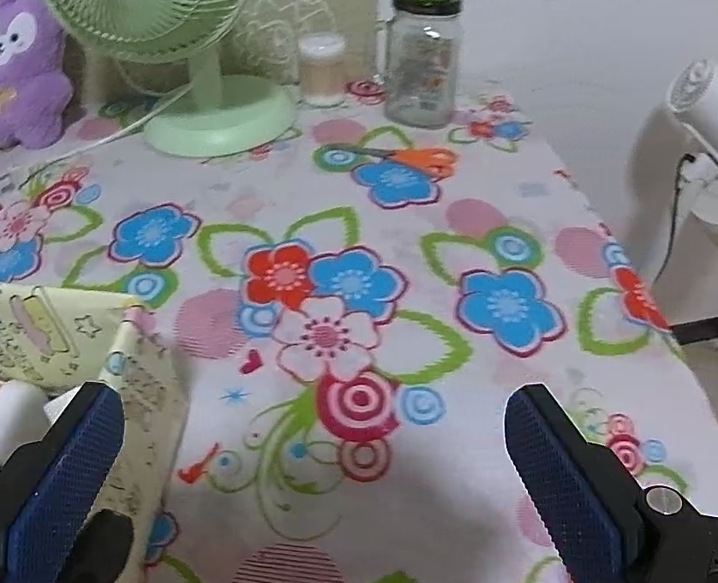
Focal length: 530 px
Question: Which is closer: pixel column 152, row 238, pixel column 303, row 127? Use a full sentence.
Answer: Of the two, pixel column 152, row 238 and pixel column 303, row 127, the one nearest the camera is pixel column 152, row 238.

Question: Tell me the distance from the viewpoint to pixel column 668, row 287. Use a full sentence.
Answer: Measured from the camera, pixel column 668, row 287 is 41.7 inches away.

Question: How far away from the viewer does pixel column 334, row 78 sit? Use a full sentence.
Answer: The depth at pixel column 334, row 78 is 22.2 inches.

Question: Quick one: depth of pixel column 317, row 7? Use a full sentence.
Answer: The distance between the lens and pixel column 317, row 7 is 22.4 inches.

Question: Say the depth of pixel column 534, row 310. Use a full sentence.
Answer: In camera coordinates, pixel column 534, row 310 has a depth of 14.3 inches.

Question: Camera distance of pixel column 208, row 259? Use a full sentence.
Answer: Measured from the camera, pixel column 208, row 259 is 15.4 inches away.

